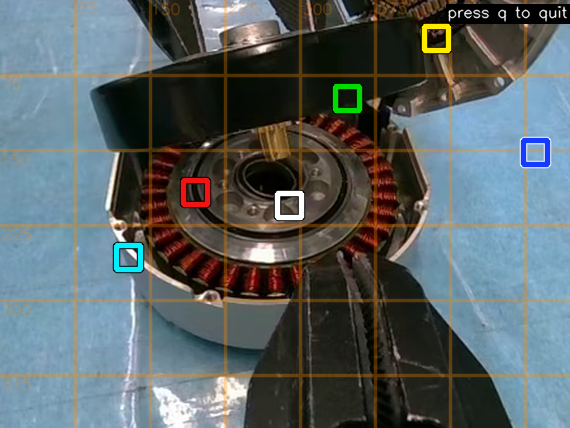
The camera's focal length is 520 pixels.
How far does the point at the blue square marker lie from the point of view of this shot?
20.9 cm
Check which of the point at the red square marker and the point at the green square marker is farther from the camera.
The point at the red square marker
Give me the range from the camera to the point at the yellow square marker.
14.6 cm
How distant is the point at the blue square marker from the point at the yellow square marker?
9.0 cm
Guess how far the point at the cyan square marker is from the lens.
13.2 cm
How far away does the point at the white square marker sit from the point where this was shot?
14.2 cm
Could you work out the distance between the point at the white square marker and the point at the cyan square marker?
4.5 cm
